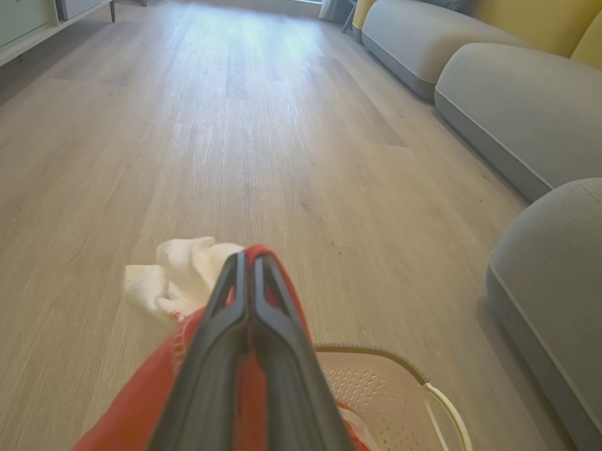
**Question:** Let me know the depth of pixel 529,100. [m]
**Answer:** 1.251

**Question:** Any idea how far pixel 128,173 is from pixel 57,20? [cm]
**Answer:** 97.0

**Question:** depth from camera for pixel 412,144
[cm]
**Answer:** 150.0

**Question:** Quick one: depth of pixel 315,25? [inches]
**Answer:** 127.4

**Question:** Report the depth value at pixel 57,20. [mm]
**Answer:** 1325

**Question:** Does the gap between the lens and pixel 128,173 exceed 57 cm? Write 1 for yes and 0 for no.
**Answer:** 1

